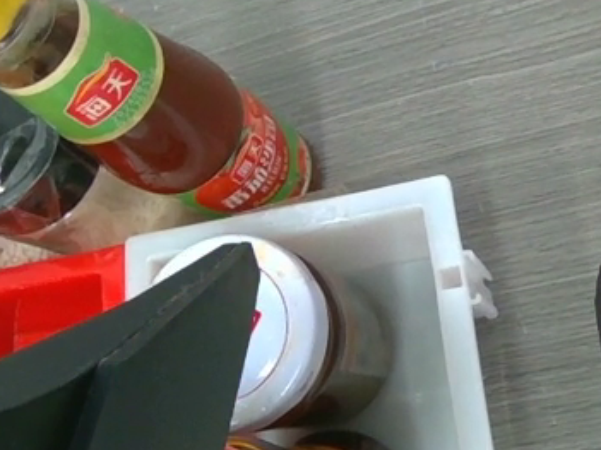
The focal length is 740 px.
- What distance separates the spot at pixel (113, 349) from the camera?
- 9.8cm
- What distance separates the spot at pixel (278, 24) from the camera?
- 37.5cm
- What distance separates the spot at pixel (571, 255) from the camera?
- 29.5cm
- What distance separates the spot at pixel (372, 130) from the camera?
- 34.2cm
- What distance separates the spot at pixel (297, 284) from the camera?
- 23.4cm
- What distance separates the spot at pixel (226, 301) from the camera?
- 13.8cm
